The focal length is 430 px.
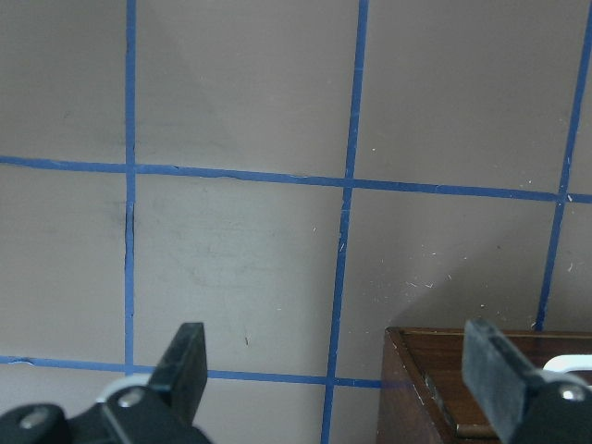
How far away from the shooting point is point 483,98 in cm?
46.5

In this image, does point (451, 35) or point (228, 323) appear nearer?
point (451, 35)

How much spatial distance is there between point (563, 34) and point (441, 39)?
130 millimetres

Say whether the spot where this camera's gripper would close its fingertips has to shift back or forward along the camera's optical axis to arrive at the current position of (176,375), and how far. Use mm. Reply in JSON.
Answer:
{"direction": "back", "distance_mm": 46}

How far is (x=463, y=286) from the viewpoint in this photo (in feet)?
1.633

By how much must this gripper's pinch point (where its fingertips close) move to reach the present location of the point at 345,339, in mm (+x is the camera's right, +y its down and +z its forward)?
(38, 100, 347)

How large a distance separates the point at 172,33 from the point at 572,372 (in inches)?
20.44

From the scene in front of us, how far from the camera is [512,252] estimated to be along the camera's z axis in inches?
19.36

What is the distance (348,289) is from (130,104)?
0.314 metres

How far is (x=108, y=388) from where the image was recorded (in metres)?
0.514

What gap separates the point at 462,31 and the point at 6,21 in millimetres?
476

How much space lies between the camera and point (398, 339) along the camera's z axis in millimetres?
471

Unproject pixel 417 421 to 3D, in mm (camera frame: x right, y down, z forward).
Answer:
(96, 168, 362)

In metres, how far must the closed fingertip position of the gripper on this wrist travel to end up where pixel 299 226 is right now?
0.328

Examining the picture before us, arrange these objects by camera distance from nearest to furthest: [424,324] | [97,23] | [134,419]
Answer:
[134,419]
[97,23]
[424,324]

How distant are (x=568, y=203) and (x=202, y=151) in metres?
0.412

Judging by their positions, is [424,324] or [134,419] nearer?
[134,419]

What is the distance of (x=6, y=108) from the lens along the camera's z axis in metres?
0.461

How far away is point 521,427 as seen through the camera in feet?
0.258

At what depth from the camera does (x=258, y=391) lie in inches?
20.32

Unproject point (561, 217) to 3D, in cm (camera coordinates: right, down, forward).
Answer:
(29.2, -0.4, 48.6)

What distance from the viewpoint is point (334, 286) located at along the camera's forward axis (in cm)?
49.7

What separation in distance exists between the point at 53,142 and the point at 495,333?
486 mm

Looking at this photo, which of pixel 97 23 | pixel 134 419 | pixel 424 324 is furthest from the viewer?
pixel 424 324

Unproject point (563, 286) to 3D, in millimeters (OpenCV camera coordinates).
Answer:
(302, 76, 499)

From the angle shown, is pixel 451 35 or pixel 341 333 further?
pixel 341 333

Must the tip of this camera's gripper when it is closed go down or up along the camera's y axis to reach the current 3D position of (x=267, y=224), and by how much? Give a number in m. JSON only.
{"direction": "up", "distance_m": 0.035}
